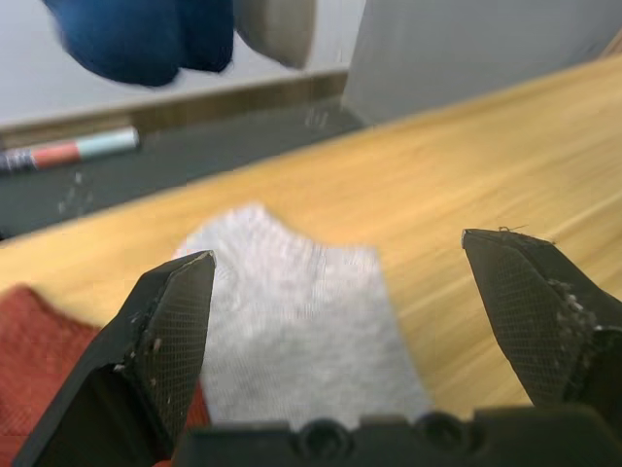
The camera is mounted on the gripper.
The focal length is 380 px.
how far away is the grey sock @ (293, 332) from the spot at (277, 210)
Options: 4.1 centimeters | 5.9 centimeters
5.9 centimeters
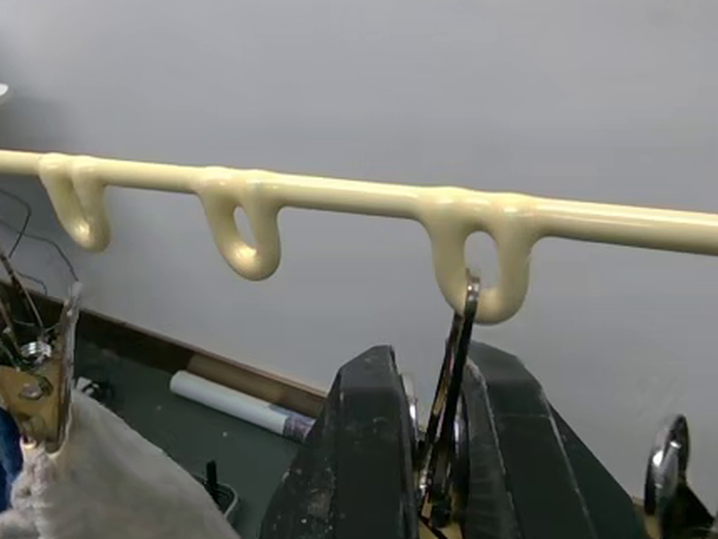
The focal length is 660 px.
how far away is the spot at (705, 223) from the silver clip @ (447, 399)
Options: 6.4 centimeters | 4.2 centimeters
4.2 centimeters
